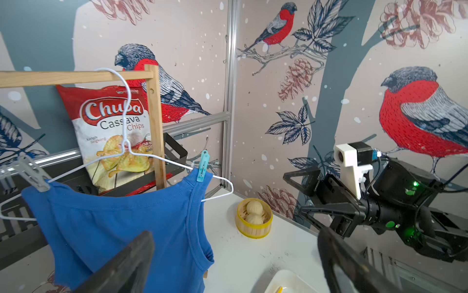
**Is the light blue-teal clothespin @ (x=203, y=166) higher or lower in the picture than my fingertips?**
Higher.

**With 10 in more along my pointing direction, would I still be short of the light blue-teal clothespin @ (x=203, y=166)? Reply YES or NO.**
NO.

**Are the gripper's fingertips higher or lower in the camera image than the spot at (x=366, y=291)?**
Higher.

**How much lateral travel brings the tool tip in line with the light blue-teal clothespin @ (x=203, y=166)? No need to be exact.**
Left: 2 in.

